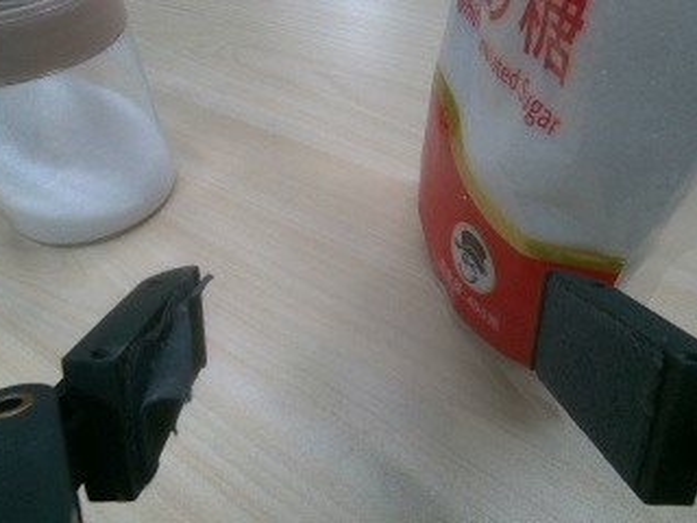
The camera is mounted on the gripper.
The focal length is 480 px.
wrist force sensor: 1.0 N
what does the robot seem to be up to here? probably picking up the sugar bag
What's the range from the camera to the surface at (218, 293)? 7.2 in.
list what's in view A clear jar of white granules with a brownish lid, a red and white bag of sugar, a light wood-grain table and two black gripper fingers.
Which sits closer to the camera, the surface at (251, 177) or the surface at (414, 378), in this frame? The surface at (414, 378).
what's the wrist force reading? 1.0 N
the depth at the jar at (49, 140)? 6.4 in.
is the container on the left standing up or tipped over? standing upright
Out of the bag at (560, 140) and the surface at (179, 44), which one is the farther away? The surface at (179, 44).
